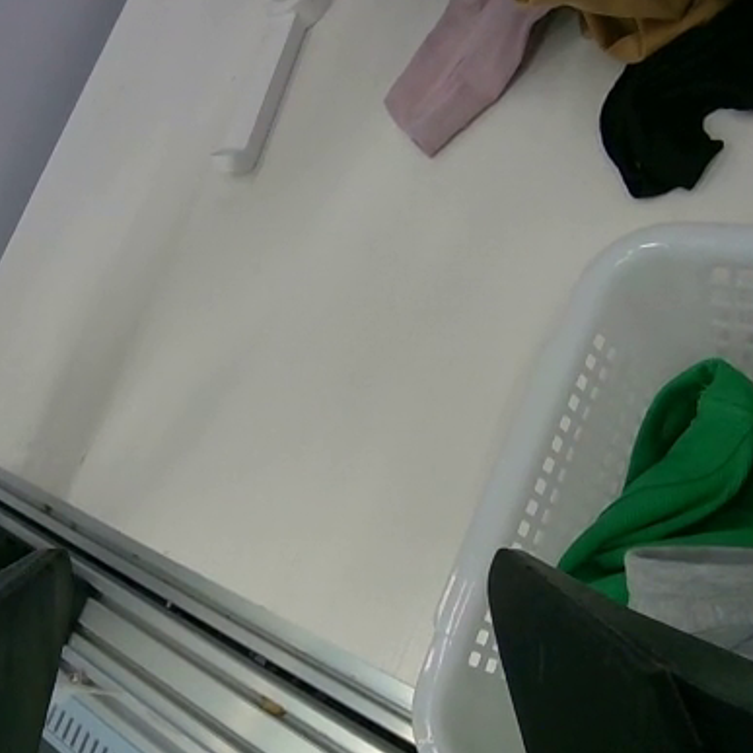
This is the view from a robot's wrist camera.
Looking at the image, does the basket @ <592, 372> sit to the right of the end effector?
yes
Give the straight-line distance between the green garment @ <689, 469> and the tool tip. Measure in cm.
26.6
distance camera the basket @ <592, 372>
Measure in cm.
34.9
